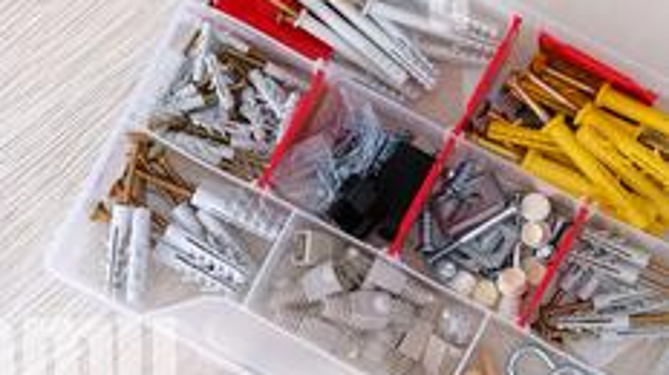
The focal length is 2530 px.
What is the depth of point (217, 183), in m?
0.925
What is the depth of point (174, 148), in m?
0.916
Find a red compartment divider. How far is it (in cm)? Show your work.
Pixel: (422, 197)
Opposite edges: (390, 258), (454, 134)
Span in pixels = sqrt((454 - 390)**2 + (258 - 134)**2) = 140 px
Real span ~ 4.9 cm
Distance from the camera = focal length * real span / span in pixels = 2530 * 4.9 / 140 = 88.5 cm
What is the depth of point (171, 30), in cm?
91.9
